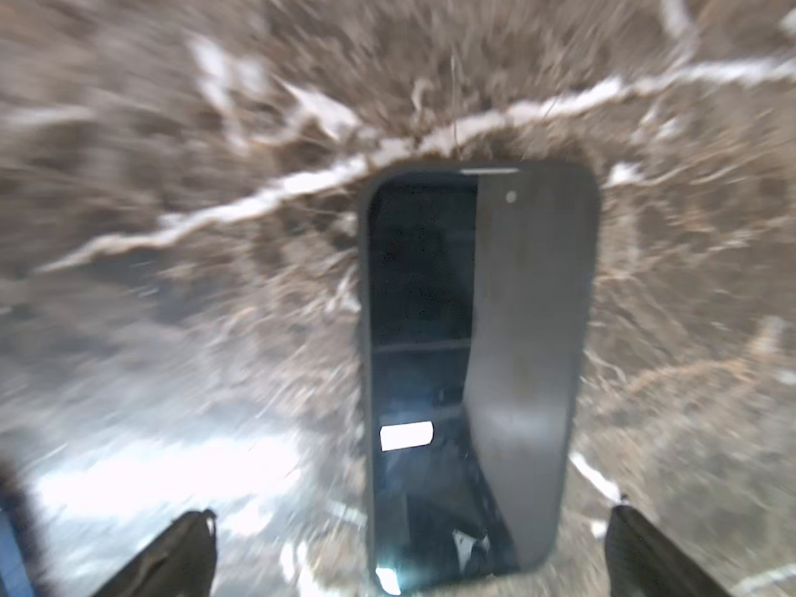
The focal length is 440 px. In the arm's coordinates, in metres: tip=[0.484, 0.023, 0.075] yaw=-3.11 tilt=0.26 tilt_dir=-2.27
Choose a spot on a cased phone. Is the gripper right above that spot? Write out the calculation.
Cased phone: pixel (474, 371)
Where the gripper would land: (376, 402)
Error right in the image ≈ 0.033 m
Error up in the image ≈ 0.007 m
Image right, in the arm's axes = (cos(yaw), sin(yaw)) = (cos(-3.11), sin(-3.11)) = (-1.000, -0.032)
Image up, in the arm's axes = (-sin(yaw), cos(yaw)) = (0.032, -1.000)
Move = error right × image right + error up × image up = 0.033 × (-1.000, -0.032) + 0.007 × (0.032, -1.000) = (-0.033, -0.008) m
New position = tip + move = (0.484, 0.023) + (-0.033, -0.008) = (0.451, 0.015) m
Length of the move = √((-0.033)² + (-0.008)²) = 0.034 m
Lined up (within 0.02 m)? 0.034 ≥ 0.02, so no
